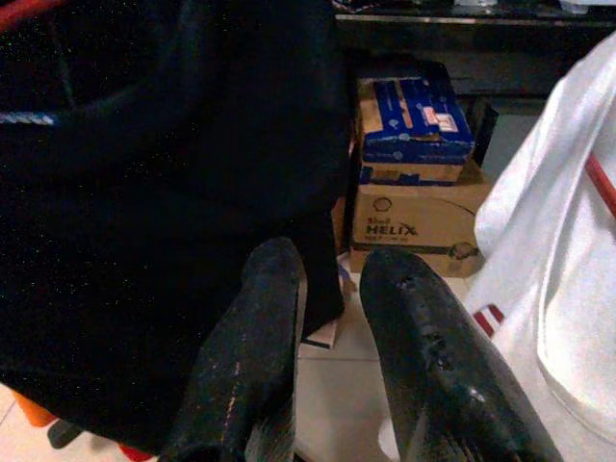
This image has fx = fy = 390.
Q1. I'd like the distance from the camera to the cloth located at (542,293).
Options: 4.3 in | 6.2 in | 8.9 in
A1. 8.9 in

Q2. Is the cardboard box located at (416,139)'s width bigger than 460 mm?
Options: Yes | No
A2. No

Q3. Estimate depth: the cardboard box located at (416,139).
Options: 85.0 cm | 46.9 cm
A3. 85.0 cm

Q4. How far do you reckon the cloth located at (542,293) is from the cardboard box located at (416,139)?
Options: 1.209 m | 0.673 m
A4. 0.673 m

